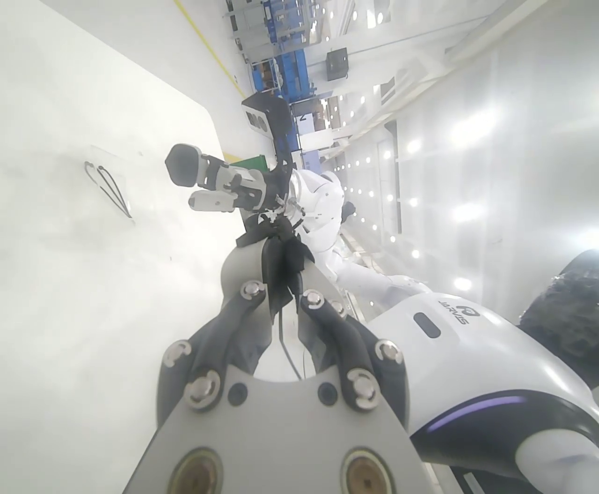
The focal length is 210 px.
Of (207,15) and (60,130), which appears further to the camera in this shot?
(207,15)

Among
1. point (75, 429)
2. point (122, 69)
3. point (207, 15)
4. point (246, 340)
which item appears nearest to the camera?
point (246, 340)

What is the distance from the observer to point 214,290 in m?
0.56

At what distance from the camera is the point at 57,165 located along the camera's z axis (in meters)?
0.26

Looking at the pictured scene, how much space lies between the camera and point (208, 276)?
0.55m

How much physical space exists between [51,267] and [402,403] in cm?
34.7

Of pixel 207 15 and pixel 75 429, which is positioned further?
pixel 207 15

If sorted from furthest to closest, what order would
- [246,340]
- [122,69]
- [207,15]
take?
[207,15] → [122,69] → [246,340]

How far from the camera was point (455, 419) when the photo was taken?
0.32m

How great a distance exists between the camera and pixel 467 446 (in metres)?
0.32

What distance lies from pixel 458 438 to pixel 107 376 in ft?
1.67

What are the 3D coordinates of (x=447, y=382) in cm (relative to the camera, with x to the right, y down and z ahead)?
(25.1, 21.6, 32.9)

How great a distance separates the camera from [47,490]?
196 millimetres

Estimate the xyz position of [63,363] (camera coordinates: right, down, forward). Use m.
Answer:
(-0.244, 0.128, 0.227)

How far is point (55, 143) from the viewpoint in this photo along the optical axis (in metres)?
0.26

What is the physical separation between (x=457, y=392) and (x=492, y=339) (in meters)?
0.11

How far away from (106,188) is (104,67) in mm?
223

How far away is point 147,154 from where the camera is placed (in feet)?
1.39

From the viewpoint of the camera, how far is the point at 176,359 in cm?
6.8

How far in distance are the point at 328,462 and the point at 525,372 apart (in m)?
0.45

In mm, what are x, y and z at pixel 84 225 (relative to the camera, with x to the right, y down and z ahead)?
(-271, -27, 277)

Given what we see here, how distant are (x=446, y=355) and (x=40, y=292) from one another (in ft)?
1.82

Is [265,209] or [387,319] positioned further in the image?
[387,319]
